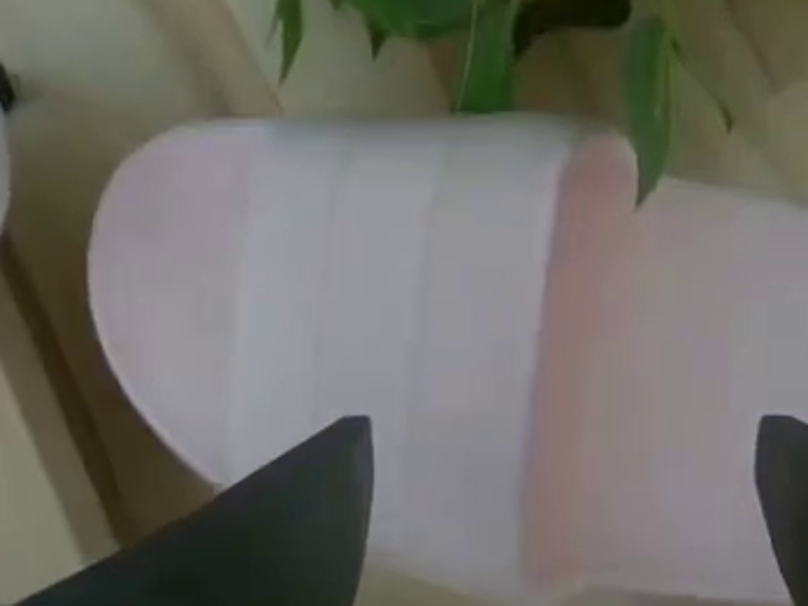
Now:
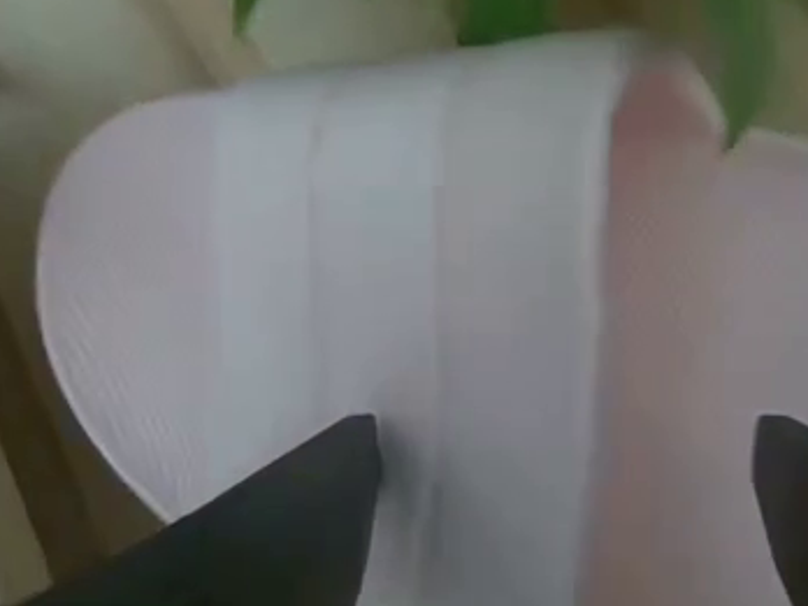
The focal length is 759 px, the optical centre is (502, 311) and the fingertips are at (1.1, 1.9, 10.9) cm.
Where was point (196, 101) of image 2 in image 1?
[230, 134]
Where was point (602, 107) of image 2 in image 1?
[553, 177]
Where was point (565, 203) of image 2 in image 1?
[525, 245]
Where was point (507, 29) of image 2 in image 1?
[484, 106]
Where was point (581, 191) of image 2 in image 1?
[536, 238]
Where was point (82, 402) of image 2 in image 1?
[131, 383]
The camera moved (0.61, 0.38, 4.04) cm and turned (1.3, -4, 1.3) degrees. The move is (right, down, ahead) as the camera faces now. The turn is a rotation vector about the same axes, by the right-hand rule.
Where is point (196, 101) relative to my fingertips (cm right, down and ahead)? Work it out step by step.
Same point in image 1: (230, 134)
Lens distortion: small
Without the rotation = (230, 134) rotated by (-1.3, 4, -1.3) degrees = (286, 161)
Parallax in x = 286 - 196 = 90 px
Pixels from centre = 286 - 502 = -216 px
Depth = (focal length * move right - pixels from centre * move ahead) / parallax = (759 * 0.61 - (-216) * 4.04) / 90 = (462.99 - (-872.64)) / 90 = 1335.63 / 90 = 14.8 cm
Right of the camera = (x - centre x) * depth / focal length = (196 - 502) * 14.8 / 759 = -6.0 cm
Down from the camera = (y - centre y) * depth / focal length = (101 - 311) * 14.8 / 759 = -4.1 cm
Offset = (right, down, depth) - fingertips = (-6.0, -4.1, 14.8) - (1.1, 1.9, 10.9) = (-7.1, -6.0, 3.9) cm
Is that point where the fingertips would close? no
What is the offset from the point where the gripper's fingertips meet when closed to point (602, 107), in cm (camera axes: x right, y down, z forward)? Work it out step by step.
Same point in image 1: (553, 177)
Lens distortion: small
Without the rotation = (553, 177) rotated by (-1.3, 4, -1.3) degrees = (603, 192)
Parallax in y = 192 - 107 = 85 px
Pixels from centre = 192 - 311 = -119 px
Depth = (focal length * move down - pixels from centre * move ahead) / parallax = (759 * 0.38 - (-119) * 4.04) / 85 = (288.42 - (-480.76)) / 85 = 769.18 / 85 = 9.0 cm
Right of the camera = (x - centre x) * depth / focal length = (602 - 502) * 9.0 / 759 = 1.2 cm
Down from the camera = (y - centre y) * depth / focal length = (107 - 311) * 9.0 / 759 = -2.4 cm
Offset = (right, down, depth) - fingertips = (1.2, -2.4, 9.0) - (1.1, 1.9, 10.9) = (0.1, -4.3, -1.9) cm
Is that point where the fingertips would close? no
